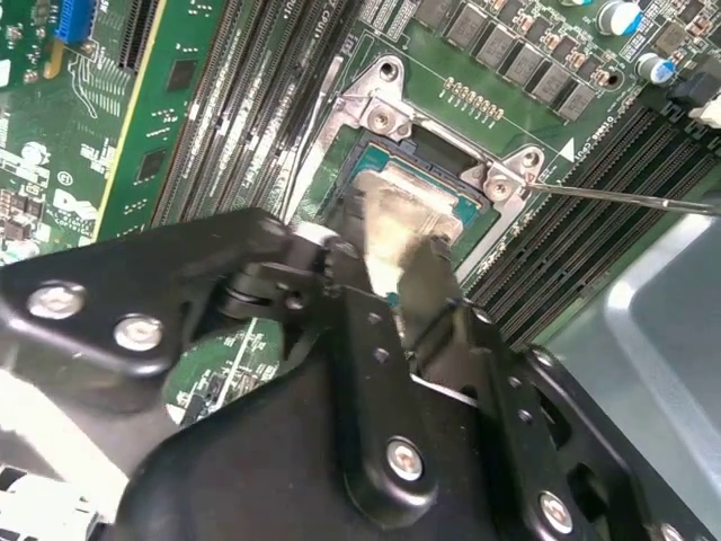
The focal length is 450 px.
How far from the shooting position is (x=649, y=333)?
0.520ft

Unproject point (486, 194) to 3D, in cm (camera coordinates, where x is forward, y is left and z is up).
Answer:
(15.3, -4.4, 2.5)

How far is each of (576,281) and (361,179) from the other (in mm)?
95

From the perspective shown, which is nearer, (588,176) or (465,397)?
(465,397)

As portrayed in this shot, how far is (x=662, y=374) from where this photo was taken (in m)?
0.146

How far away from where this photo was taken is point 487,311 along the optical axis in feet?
0.599

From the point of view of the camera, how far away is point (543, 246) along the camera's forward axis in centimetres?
16.8

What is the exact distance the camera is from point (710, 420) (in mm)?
128

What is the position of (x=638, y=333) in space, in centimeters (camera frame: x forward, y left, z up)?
(16.2, -10.2, -2.4)

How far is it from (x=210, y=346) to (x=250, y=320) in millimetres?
112

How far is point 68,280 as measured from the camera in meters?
0.066

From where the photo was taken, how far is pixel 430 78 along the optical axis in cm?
13.7

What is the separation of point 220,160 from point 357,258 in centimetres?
6.8

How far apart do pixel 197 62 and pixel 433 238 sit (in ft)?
0.298

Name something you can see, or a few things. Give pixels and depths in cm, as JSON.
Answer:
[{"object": "chip", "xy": [412, 214], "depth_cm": 15.4}]

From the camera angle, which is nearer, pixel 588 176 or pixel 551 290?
pixel 588 176

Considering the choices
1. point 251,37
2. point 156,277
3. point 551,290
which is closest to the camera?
point 156,277

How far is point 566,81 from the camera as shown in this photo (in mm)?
133
